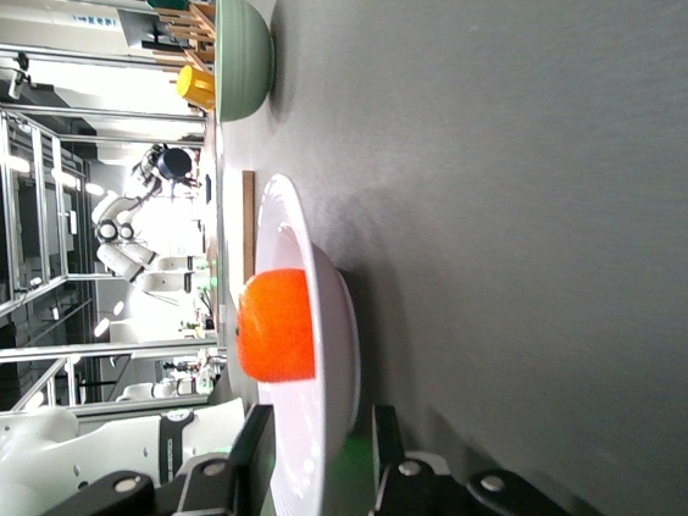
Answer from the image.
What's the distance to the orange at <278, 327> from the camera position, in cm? It's about 24.0 centimeters away.
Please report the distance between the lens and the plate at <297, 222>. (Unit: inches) Estimated at 8.9 inches.
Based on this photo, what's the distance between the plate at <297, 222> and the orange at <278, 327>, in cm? I get 5.5 centimeters.
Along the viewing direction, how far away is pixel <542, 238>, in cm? Approximately 11.7 centimeters.
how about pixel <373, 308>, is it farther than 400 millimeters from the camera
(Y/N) N
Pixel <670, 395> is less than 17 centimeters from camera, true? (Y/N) Y
